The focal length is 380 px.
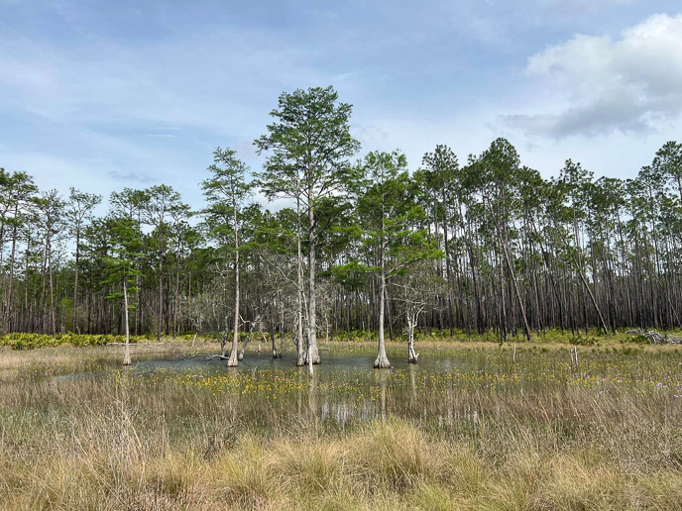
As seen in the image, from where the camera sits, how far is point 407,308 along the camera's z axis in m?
25.7

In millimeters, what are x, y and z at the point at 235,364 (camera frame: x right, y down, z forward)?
(-6819, 7079, 24444)

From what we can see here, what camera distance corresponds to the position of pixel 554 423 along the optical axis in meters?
8.79

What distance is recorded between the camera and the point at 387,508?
3979 millimetres

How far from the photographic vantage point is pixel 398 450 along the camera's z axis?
19.1 feet

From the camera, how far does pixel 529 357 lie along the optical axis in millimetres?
23975

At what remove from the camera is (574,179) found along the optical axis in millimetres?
38478

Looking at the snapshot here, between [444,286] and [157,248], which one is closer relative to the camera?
[444,286]

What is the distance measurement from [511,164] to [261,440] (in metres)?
33.6

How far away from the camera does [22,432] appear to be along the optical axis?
8487 millimetres

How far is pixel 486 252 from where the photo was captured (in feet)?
172

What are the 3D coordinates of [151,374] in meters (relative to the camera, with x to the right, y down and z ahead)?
(-9.88, 6.22, 19.70)

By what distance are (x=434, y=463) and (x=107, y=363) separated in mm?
25765

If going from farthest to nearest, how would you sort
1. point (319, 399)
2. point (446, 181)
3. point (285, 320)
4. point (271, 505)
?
point (446, 181) → point (285, 320) → point (319, 399) → point (271, 505)

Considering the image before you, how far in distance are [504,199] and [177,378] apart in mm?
32419

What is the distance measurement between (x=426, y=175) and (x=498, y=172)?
295 inches

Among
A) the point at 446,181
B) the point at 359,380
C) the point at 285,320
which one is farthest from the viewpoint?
the point at 446,181

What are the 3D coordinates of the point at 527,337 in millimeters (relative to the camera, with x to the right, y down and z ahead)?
(17467, 7646, 35363)

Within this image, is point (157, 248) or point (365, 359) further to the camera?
point (157, 248)

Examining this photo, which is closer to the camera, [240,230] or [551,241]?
[240,230]

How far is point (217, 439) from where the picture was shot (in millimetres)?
7015

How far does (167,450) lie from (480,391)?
410 inches

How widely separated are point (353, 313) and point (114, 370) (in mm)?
48482
